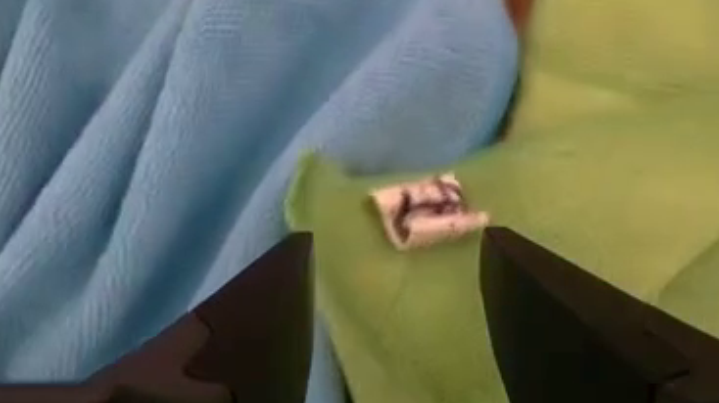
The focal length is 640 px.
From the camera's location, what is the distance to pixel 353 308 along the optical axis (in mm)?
141

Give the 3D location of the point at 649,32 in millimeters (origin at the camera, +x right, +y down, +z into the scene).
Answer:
(80, -47, 174)

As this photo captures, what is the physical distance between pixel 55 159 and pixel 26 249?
2.7 centimetres

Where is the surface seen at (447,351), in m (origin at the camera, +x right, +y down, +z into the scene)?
(0.019, 0.032, 0.143)

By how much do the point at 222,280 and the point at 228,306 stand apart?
0.229 ft

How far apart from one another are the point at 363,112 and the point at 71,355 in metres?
0.09

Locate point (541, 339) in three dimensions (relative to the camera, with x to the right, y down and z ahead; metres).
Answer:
(0.023, 0.017, 0.083)

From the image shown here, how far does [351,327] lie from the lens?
0.450ft

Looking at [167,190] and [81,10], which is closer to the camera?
[167,190]

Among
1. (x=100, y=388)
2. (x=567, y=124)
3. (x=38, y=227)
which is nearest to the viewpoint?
(x=100, y=388)

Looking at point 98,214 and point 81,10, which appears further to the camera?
point 81,10

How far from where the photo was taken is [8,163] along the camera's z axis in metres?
0.15

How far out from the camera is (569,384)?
76 mm

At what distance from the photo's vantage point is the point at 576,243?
154mm

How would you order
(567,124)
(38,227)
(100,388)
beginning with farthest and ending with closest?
(567,124) > (38,227) > (100,388)

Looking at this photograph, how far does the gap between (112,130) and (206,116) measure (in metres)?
0.02

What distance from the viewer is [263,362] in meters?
0.07

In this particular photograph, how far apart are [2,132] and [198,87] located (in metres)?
0.05

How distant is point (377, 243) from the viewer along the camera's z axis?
0.15 metres

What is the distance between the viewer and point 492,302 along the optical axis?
100 mm

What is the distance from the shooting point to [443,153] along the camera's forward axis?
160 millimetres

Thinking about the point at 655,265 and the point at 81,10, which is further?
the point at 81,10

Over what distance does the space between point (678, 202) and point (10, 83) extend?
0.563 ft
